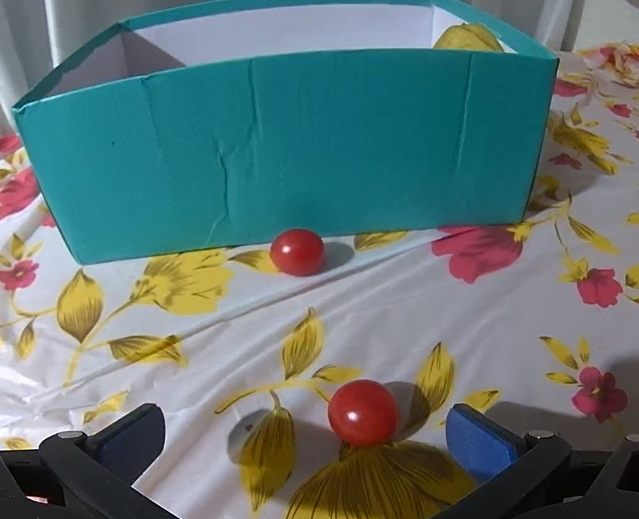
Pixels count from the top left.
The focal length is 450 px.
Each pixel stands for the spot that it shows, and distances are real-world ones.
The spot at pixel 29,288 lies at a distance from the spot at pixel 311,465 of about 8.1 in.
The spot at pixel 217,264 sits 9.6 in from the camera.
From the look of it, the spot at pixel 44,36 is 13.9 in from the camera.
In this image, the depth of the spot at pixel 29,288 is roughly 9.3 in.
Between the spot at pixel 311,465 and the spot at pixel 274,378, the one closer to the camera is the spot at pixel 311,465.
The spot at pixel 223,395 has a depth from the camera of 7.1 in.
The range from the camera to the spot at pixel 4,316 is 8.6 in.
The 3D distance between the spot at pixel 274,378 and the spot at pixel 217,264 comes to 3.3 in.
